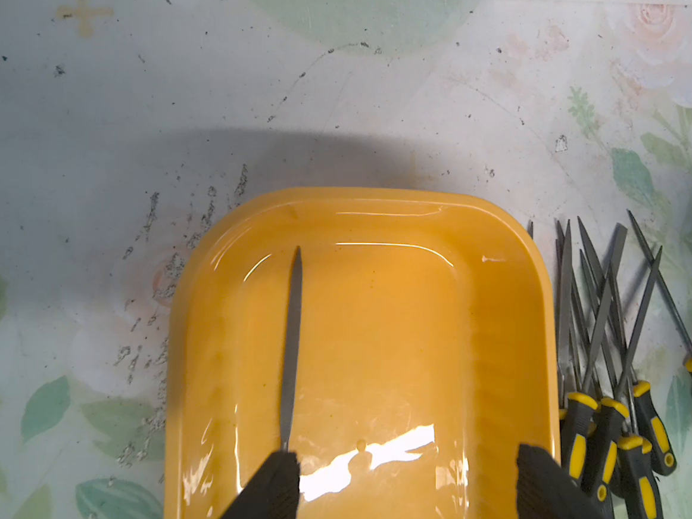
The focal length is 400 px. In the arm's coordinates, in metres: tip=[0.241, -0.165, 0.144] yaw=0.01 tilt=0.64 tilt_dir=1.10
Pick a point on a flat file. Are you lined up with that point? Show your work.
Flat file: pixel (292, 341)
Spot straight below the gripper: (327, 348)
Gap right in the image: about -0.018 m
Gap up in the image: about 0.005 m
Image right, in the arm's axes = (cos(yaw), sin(yaw)) = (cos(0.01), sin(0.01)) = (1.000, 0.010)
Image up, in the arm's axes = (-sin(yaw), cos(yaw)) = (-0.010, 1.000)
Move = gap right * image right + gap up * image up = -0.018 * (1.000, 0.010) + 0.005 * (-0.010, 1.000) = (-0.018, 0.005) m
New position = tip + move = (0.241, -0.165) + (-0.018, 0.005) = (0.223, -0.160) m
Length of the move = sqrt((-0.018)^2 + 0.005^2) = 0.019 m
Lined up (within 0.02 m)? 0.019 < 0.02, so yes
